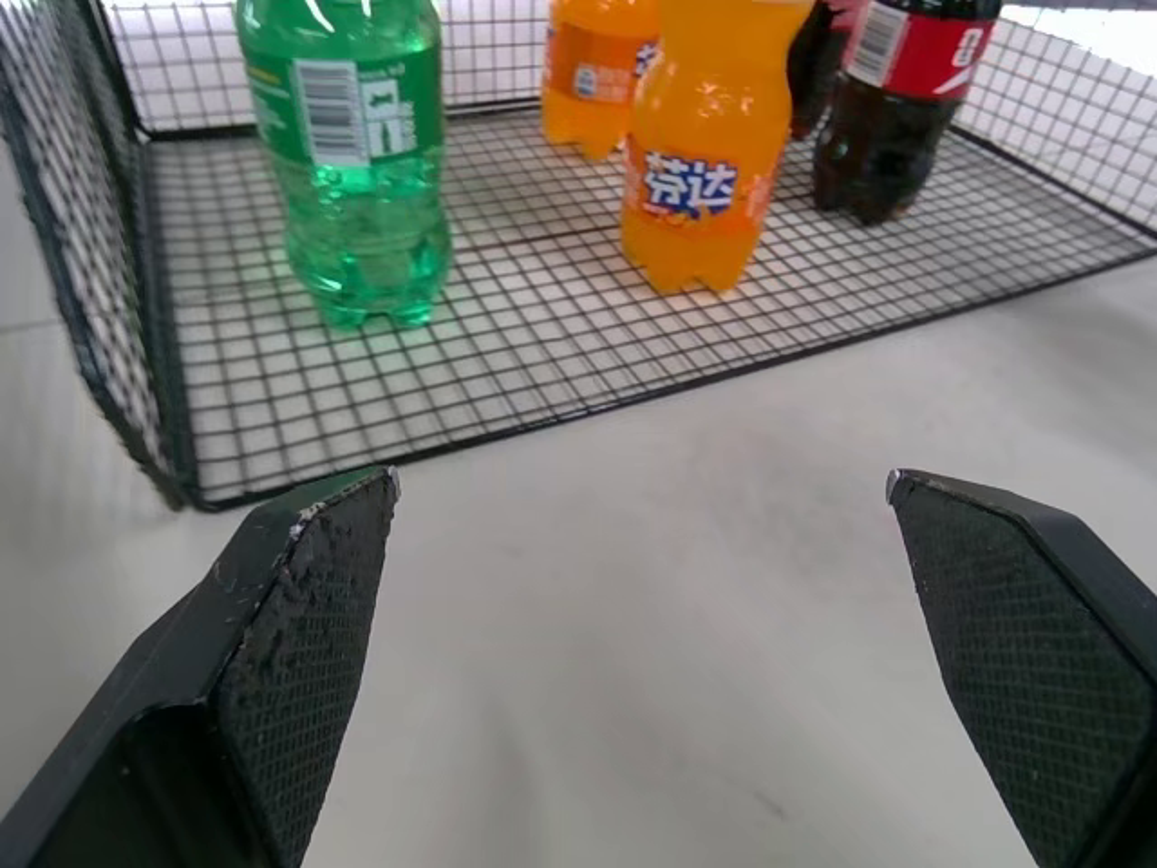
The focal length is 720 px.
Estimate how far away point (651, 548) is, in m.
0.203
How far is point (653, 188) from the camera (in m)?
0.285
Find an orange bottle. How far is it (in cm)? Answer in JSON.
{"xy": [713, 103], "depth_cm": 25.7}
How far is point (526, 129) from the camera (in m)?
0.415
